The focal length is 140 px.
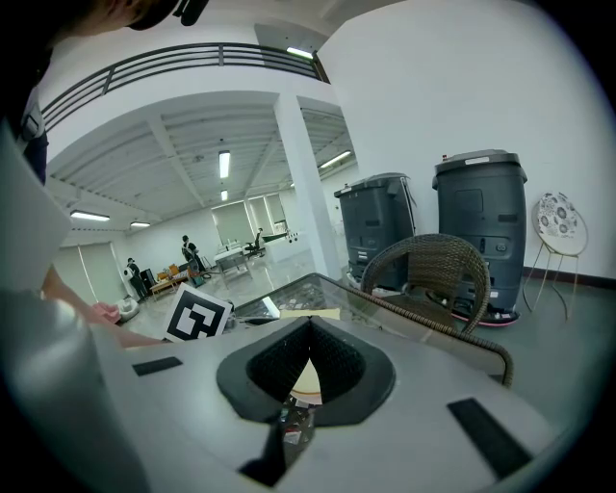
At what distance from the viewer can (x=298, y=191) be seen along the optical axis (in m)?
1.574

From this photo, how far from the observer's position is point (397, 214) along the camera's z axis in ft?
3.368

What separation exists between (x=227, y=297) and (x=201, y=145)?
9.567ft

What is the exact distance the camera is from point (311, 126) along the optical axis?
8.030 feet

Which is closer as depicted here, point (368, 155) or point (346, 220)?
point (346, 220)

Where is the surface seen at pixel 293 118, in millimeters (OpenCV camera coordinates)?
(-182, -1396, 1305)

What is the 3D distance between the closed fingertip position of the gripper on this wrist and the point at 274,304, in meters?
0.404

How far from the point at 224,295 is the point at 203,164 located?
283.7 cm

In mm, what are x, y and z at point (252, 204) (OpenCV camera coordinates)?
(-1992, -1426, 4802)

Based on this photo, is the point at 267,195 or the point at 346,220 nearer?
the point at 346,220

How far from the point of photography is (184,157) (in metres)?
1.891

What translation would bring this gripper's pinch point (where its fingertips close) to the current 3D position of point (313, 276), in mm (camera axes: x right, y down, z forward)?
(22, 72, 463)

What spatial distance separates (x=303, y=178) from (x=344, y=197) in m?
0.486

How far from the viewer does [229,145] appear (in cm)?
223.4

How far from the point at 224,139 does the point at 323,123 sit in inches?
75.39

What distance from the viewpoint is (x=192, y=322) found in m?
0.121

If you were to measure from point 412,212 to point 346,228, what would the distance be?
623 mm

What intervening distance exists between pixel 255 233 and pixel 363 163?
13.889 ft

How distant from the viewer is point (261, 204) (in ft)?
16.105

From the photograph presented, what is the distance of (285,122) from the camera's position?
52.10 inches

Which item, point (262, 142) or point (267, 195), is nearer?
point (262, 142)

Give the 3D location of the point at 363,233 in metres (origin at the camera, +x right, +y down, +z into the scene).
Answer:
(0.457, -0.101, 1.193)

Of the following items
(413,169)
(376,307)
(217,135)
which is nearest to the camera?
(376,307)

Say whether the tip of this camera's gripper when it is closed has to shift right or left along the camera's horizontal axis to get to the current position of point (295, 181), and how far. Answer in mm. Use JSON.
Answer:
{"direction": "left", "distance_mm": 158}

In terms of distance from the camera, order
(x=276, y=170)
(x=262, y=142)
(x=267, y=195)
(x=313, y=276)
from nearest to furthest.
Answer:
(x=313, y=276) < (x=262, y=142) < (x=276, y=170) < (x=267, y=195)

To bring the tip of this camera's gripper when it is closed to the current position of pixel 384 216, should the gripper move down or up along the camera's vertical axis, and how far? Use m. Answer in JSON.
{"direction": "up", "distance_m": 0.275}

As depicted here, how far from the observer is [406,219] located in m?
1.063
